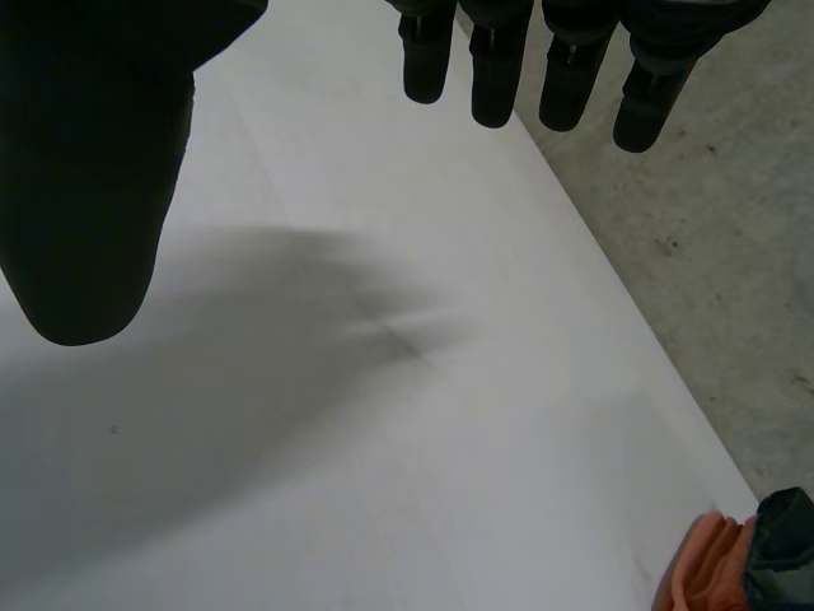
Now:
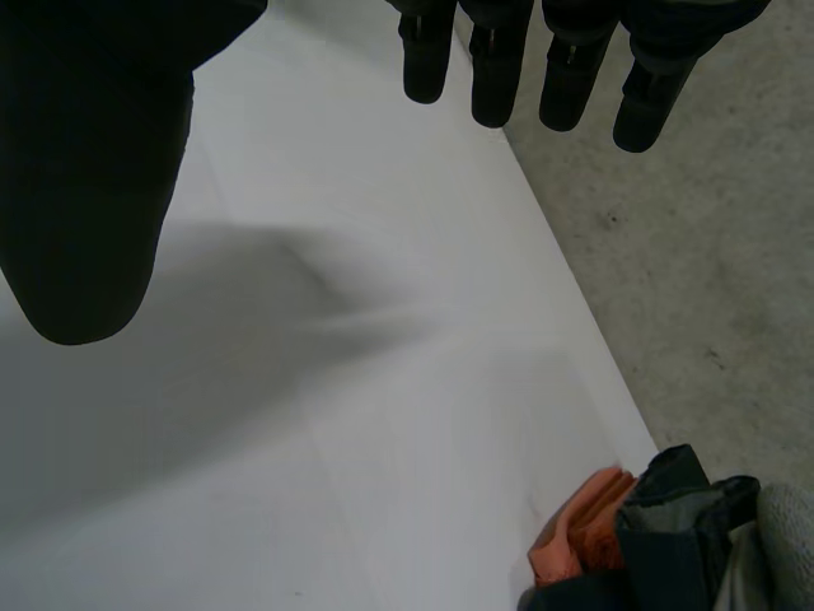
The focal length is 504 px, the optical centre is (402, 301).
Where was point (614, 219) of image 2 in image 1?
[675, 244]
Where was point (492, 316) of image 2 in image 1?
[570, 361]
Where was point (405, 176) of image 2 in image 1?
[470, 226]
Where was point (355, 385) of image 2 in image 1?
[458, 457]
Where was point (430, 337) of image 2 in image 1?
[518, 395]
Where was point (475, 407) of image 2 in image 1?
[570, 465]
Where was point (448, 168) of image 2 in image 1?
[506, 212]
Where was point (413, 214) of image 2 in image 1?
[483, 265]
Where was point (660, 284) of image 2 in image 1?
[732, 308]
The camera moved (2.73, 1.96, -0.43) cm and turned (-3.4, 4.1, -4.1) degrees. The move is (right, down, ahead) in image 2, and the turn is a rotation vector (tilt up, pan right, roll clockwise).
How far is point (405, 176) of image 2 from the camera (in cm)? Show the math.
In image 1: (470, 226)
Lens distortion: small
With the camera's turn undone = (470, 226) rotated by (3.4, -4.1, 4.1) degrees = (440, 200)
Shift in x = 440 - 405 = 35 px
Pixels from centre = 440 - 402 = 38 px
Depth = (focal length * move right - pixels from centre * move ahead) / shift = (504 * 2.73 - 38 * (-0.43)) / 35 = (1375.92 - (-16.34)) / 35 = 1392.26 / 35 = 39.8 cm
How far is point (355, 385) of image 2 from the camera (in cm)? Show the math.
In image 1: (458, 457)
Lens distortion: small
With the camera's turn undone = (458, 457) rotated by (3.4, -4.1, 4.1) degrees = (411, 426)
Shift in x = 411 - 355 = 56 px
Pixels from centre = 411 - 402 = 9 px
Depth = (focal length * move right - pixels from centre * move ahead) / shift = (504 * 2.73 - 9 * (-0.43)) / 56 = (1375.92 - (-3.87)) / 56 = 1379.79 / 56 = 24.6 cm
